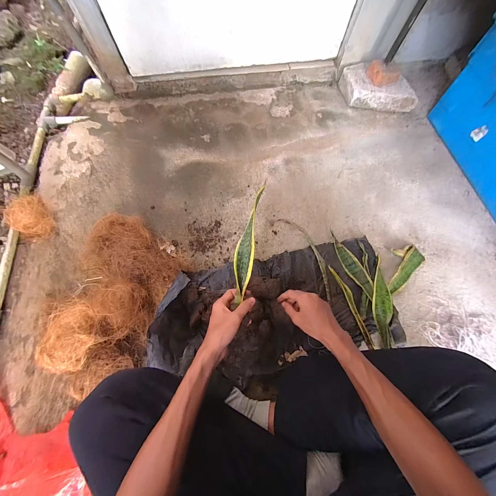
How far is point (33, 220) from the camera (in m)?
0.568
